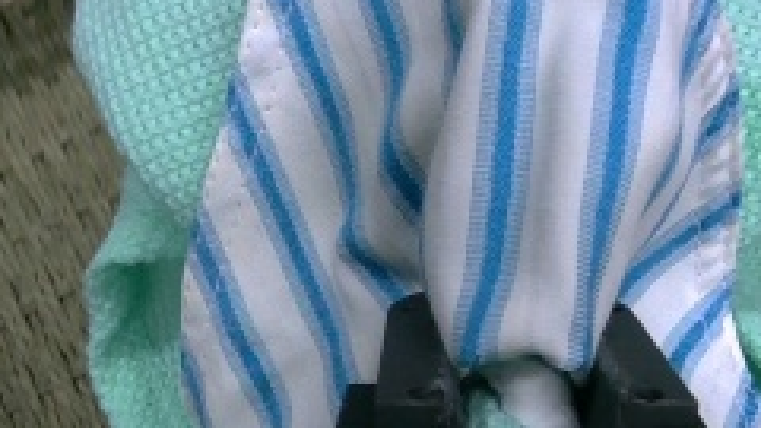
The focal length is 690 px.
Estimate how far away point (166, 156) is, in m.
0.102
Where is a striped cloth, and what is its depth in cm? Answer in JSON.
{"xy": [480, 144], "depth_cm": 8.1}
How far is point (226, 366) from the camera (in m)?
0.110
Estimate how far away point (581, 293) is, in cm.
8.4
